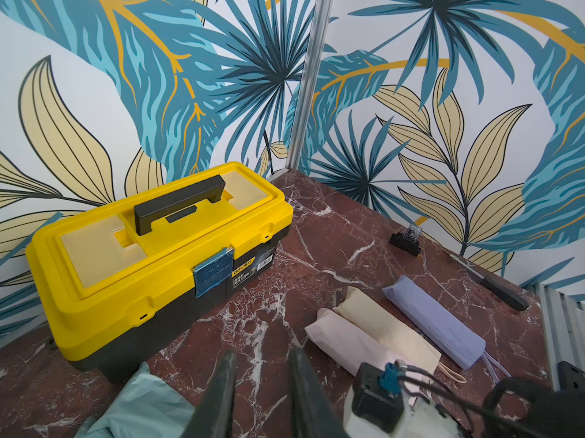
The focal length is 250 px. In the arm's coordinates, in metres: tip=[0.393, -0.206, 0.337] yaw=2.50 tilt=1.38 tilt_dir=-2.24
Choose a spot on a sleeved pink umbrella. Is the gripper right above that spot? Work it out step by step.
Sleeved pink umbrella: pixel (348, 341)
Where the gripper would land: below the picture
Gap right in the picture ≈ 0.177 m
Gap up in the picture ≈ 0.154 m
Picture right, in the arm's axes = (cos(yaw), sin(yaw)) = (cos(2.50), sin(2.50)) = (-0.801, 0.598)
Picture up, in the arm's axes = (-sin(yaw), cos(yaw)) = (-0.598, -0.801)
Move = gap right × picture right + gap up × picture up = 0.177 × (-0.801, 0.598) + 0.154 × (-0.598, -0.801) = (-0.234, -0.018) m
New position = tip + move = (0.393, -0.206) + (-0.234, -0.018) = (0.159, -0.224) m
Length of the move = √((-0.234)² + (-0.018)²) = 0.235 m
Lined up (within 0.02 m)? 0.235 ≥ 0.02, so no
